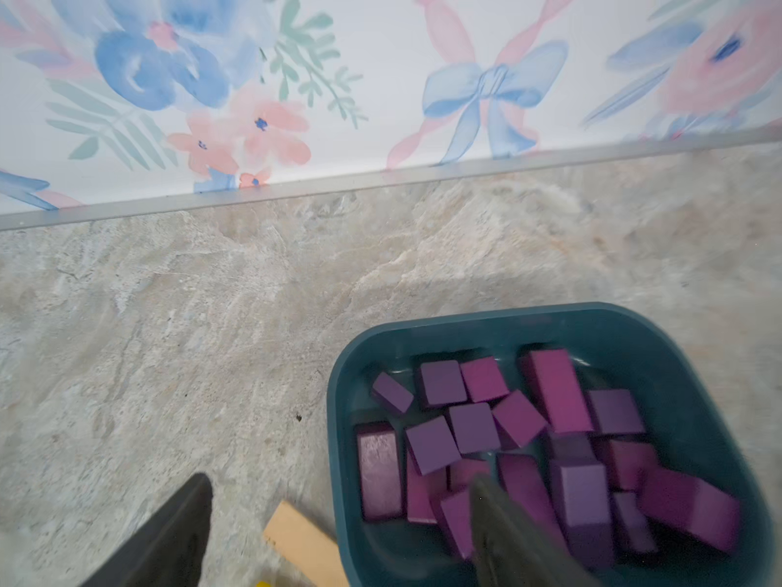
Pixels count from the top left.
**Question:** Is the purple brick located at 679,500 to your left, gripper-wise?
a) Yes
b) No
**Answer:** b) No

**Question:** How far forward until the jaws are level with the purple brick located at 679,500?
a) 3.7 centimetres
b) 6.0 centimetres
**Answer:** b) 6.0 centimetres

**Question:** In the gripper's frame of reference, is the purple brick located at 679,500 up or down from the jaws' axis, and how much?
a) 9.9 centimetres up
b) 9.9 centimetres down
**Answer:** b) 9.9 centimetres down

